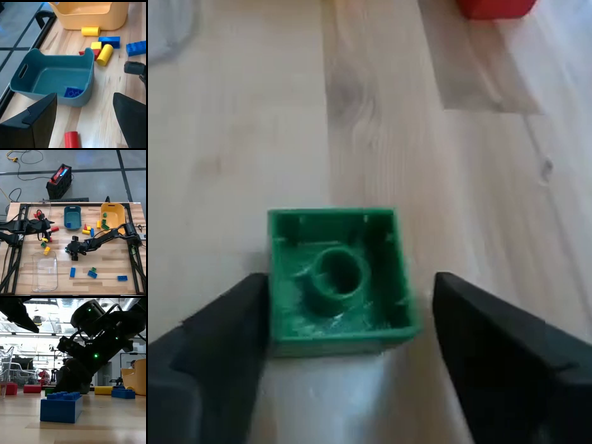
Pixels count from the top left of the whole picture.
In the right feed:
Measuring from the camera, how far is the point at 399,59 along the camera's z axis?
6.59 inches

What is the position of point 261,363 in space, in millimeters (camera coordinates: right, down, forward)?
(-25, 33, 93)

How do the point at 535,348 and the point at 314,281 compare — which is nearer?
the point at 535,348

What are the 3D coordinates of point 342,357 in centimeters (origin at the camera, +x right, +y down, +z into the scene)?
(-0.8, 3.6, 11.0)

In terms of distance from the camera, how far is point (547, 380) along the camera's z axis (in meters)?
0.066

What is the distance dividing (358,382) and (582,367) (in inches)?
2.27

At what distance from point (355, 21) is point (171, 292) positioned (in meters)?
0.132

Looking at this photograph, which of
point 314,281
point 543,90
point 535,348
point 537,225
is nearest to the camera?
point 535,348

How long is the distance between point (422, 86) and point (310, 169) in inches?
2.38

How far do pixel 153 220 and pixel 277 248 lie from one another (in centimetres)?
4.3

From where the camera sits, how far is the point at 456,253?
0.436ft

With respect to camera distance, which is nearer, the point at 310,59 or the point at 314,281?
the point at 314,281

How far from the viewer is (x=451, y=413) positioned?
110mm

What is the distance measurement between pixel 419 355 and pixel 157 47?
0.140 meters

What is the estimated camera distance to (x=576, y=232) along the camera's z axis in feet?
0.483

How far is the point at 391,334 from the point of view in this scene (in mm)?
91

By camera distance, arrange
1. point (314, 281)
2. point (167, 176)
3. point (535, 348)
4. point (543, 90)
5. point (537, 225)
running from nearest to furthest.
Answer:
1. point (535, 348)
2. point (314, 281)
3. point (167, 176)
4. point (537, 225)
5. point (543, 90)

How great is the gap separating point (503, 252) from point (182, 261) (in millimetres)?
98

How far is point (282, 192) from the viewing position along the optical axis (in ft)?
0.419

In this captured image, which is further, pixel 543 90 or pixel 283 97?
pixel 543 90

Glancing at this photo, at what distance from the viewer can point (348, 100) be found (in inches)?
5.97

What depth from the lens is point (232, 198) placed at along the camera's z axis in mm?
123

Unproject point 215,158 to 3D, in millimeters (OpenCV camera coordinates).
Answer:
(-50, -21, 128)
